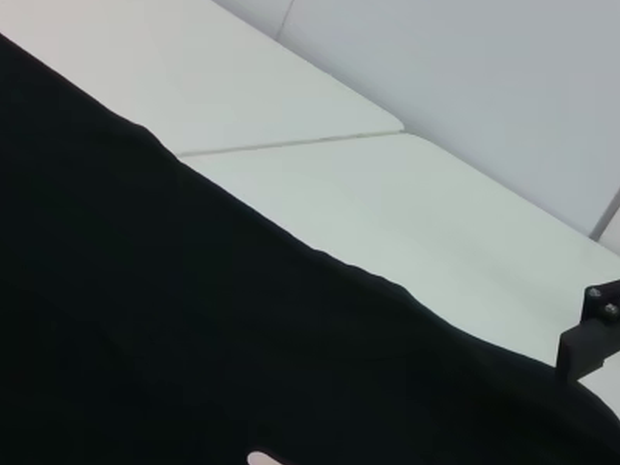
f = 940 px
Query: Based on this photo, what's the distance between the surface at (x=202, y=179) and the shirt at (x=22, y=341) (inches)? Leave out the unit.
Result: 8.6
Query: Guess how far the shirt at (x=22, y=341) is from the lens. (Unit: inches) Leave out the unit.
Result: 14.4
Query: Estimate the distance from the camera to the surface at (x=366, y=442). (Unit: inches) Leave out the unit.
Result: 15.9
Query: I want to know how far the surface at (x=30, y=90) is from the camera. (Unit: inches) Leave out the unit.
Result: 22.6
